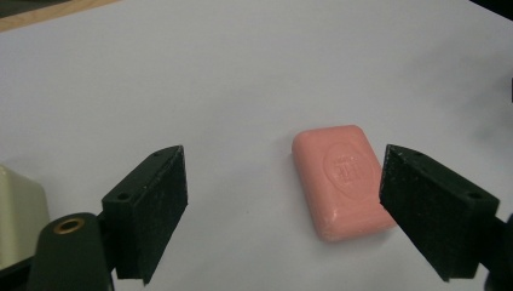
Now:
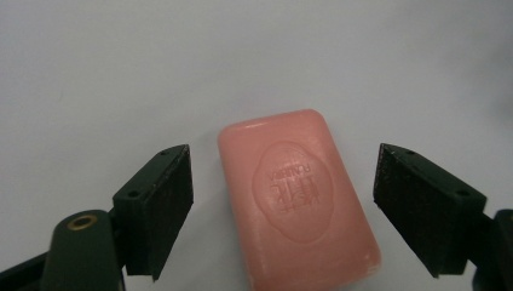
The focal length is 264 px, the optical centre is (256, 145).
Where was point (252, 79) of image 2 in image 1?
[308, 105]
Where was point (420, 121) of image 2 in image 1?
[423, 141]
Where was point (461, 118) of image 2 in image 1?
[451, 140]
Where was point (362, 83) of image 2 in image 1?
[383, 113]
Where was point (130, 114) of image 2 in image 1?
[226, 122]
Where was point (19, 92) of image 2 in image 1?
[148, 103]
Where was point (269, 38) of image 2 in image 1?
[317, 79]
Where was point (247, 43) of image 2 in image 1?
[302, 81]
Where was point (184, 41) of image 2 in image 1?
[258, 77]
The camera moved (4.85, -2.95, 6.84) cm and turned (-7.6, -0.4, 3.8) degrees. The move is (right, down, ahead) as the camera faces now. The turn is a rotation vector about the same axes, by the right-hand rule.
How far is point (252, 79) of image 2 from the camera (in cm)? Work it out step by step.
Same point in image 1: (308, 105)
Lens distortion: small
Corrected for the turn = (308, 105) rotated by (7.6, 0.4, -3.8) degrees = (307, 65)
Parallax in x = 307 - 252 = 55 px
Pixels from centre = 307 - 256 = 51 px
Depth = (focal length · move right - pixels from centre · move ahead) / parallax = (264 · 4.85 - 51 · 6.84) / 55 = (1280.4 - 348.84) / 55 = 931.56 / 55 = 16.9 cm
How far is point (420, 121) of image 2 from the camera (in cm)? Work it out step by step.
Same point in image 1: (423, 141)
Lens distortion: small
Corrected for the turn = (423, 141) rotated by (7.6, 0.4, -3.8) degrees = (426, 94)
Parallax in y = 94 - 121 = -27 px
Pixels from centre = 94 - 145 = -51 px
Depth = (focal length · move down - pixels from centre · move ahead) / parallax = (264 · (-2.95) - (-51) · 6.84) / (-27) = (-778.8 - (-348.84)) / (-27) = -429.96 / (-27) = 15.9 cm
